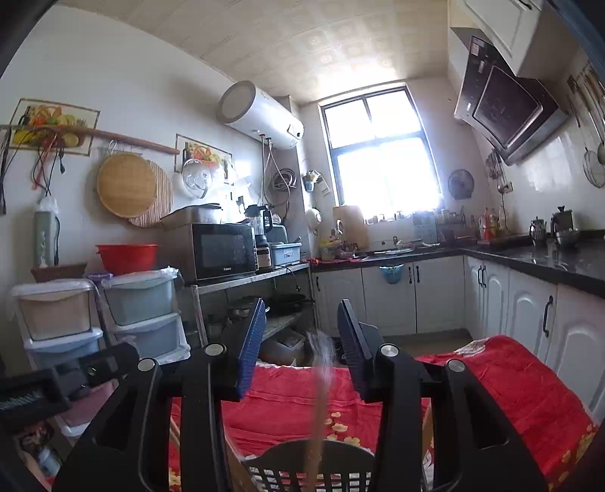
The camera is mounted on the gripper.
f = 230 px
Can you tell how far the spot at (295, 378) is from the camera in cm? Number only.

49

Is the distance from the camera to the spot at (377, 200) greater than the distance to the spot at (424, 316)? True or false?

true

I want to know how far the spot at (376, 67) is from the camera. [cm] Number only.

183

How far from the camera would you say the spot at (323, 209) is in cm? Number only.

247

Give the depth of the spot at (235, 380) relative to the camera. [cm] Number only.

7

